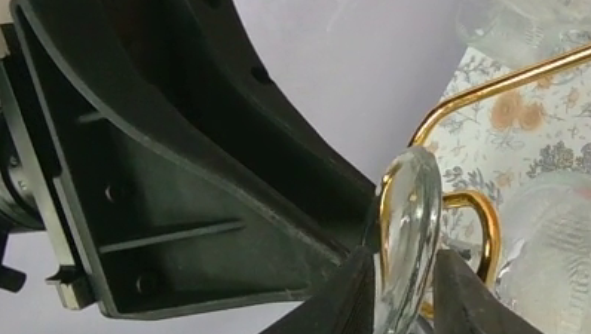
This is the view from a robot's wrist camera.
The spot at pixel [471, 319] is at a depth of 9.3 cm.
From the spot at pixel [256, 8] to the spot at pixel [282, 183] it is 53.3 cm.
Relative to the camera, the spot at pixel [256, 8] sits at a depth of 70.1 cm.
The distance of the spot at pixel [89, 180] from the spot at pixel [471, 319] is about 13.9 cm.
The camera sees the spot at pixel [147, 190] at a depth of 20.1 cm.
